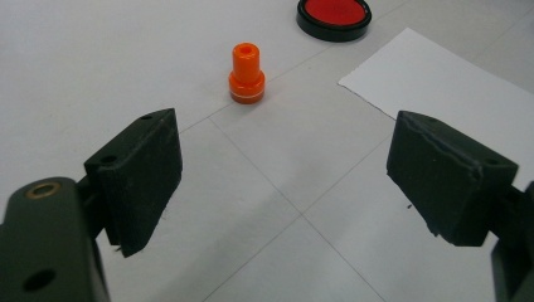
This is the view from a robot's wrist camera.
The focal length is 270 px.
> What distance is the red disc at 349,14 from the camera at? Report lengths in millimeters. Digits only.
248
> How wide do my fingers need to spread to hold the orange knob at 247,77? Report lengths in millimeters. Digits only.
22
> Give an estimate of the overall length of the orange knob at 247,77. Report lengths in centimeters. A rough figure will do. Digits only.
4
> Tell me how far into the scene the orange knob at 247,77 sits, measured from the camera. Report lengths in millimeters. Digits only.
184
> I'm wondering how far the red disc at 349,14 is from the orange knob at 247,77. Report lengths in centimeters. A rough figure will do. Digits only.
13
